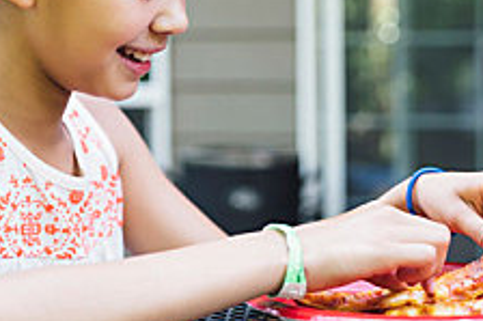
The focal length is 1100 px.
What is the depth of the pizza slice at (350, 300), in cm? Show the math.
Edges: (300, 300), (388, 299)
True span ~ 8.3 cm
Span in the image = sqrt((388 - 300)**2 + (300 - 299)**2) = 88 px
Distance = focal length * true span / span in the image = 1100 * 8.3 / 88 = 103.8 cm
